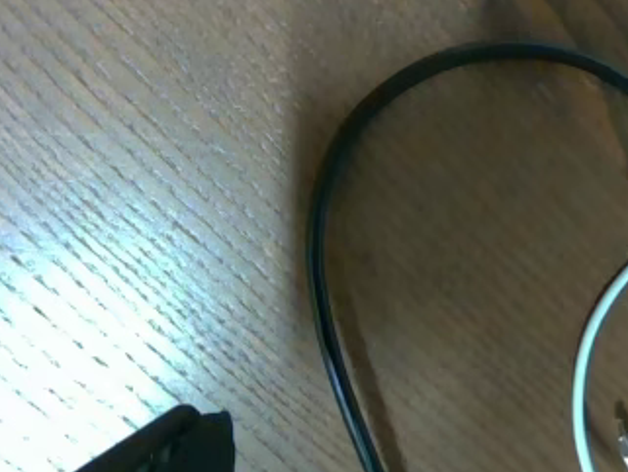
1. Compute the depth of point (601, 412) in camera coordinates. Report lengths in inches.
6.9 inches.
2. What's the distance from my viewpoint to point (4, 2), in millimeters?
Depth: 156 millimeters.
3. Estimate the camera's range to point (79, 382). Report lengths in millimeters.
About 171 millimeters from the camera.
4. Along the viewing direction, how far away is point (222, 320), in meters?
Roughly 0.169 meters from the viewpoint.
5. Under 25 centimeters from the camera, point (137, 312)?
Yes
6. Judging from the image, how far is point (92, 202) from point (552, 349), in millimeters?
Estimated: 125 millimeters.
